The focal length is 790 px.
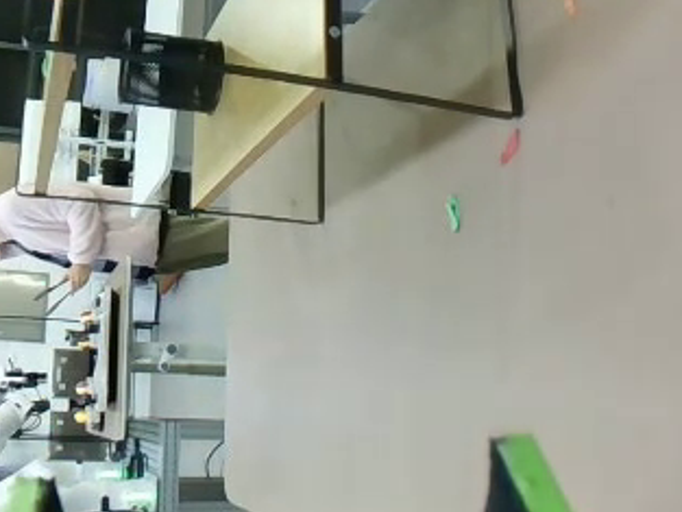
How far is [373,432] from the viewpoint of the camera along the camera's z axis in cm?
77.8

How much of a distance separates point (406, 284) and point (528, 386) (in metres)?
0.206

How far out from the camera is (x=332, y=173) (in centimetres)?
91.8

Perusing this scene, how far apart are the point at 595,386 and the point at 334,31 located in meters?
0.296

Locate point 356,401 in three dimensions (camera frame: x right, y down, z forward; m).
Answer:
(0.017, 0.153, 0.816)

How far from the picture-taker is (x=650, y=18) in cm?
45.5

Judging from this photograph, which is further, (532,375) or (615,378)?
(532,375)

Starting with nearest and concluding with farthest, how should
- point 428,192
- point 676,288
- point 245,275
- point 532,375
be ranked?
1. point 676,288
2. point 532,375
3. point 428,192
4. point 245,275

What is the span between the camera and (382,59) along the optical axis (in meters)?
0.809

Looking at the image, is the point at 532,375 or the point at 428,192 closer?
the point at 532,375

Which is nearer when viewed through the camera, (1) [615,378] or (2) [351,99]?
(1) [615,378]

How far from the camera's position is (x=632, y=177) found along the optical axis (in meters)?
0.469

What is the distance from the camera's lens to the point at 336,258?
89.5cm

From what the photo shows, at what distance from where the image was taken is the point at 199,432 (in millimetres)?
2545

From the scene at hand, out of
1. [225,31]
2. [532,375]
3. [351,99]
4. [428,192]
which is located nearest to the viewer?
[532,375]

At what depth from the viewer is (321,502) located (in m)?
0.884

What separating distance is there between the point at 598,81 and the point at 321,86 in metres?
0.189

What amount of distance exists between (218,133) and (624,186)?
1.412ft

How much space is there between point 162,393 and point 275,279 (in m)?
1.779

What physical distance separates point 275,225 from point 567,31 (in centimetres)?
62.8

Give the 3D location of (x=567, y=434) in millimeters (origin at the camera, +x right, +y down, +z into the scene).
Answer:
(155, 120, 510)

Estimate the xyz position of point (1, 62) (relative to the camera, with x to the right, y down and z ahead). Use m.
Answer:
(-2.714, -1.565, 5.773)

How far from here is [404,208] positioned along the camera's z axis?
750 millimetres
